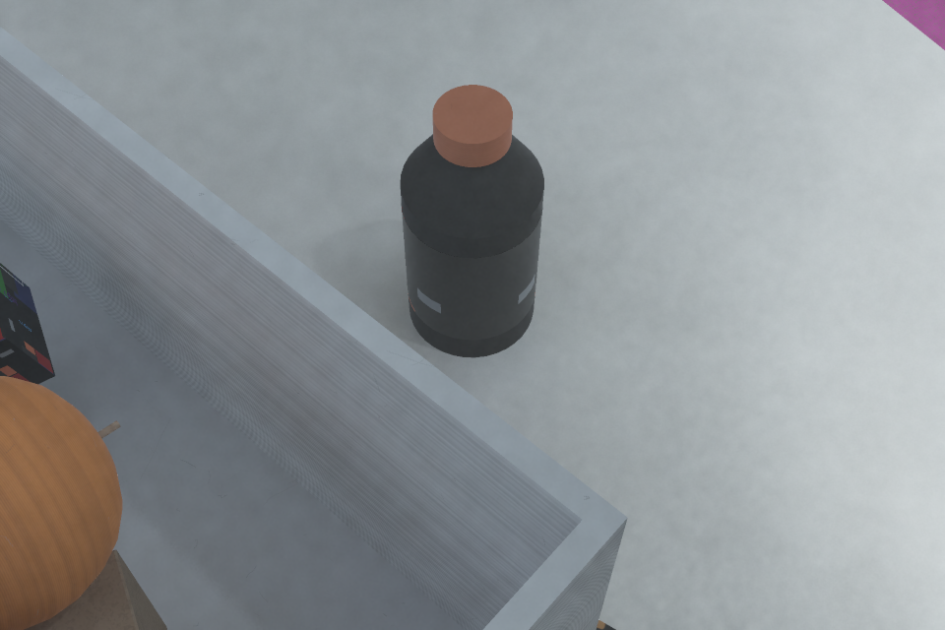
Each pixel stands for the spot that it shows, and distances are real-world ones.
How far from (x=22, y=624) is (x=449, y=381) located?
0.144m

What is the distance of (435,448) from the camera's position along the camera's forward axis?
1.105ft

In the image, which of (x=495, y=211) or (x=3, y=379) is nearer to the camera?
(x=3, y=379)

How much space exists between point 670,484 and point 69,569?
9.95 inches

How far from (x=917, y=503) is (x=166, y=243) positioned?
1.051 ft

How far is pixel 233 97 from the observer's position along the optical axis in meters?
0.610

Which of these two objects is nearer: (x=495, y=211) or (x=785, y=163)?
(x=495, y=211)

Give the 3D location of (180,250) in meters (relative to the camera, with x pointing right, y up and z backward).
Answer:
(-0.097, 0.021, -0.386)

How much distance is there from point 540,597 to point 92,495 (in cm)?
13.9

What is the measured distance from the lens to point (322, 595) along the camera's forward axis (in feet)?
1.496

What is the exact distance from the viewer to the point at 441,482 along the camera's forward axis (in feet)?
1.159

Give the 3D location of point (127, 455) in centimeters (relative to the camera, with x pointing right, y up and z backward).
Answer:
(-14.6, -5.9, -48.9)

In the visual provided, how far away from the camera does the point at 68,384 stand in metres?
0.508

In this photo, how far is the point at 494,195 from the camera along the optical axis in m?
0.443

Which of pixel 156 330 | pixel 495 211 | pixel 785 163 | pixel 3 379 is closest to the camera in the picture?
pixel 3 379

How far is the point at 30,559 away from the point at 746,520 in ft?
0.933

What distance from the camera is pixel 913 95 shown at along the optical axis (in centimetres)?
61.3

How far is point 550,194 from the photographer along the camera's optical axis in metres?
0.575

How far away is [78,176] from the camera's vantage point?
0.415m

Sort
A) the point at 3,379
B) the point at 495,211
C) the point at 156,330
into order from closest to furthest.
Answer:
the point at 3,379, the point at 495,211, the point at 156,330

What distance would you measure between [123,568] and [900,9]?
1.655 meters

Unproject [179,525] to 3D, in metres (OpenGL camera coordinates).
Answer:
(-0.119, -0.086, -0.472)

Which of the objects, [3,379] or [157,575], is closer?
[3,379]
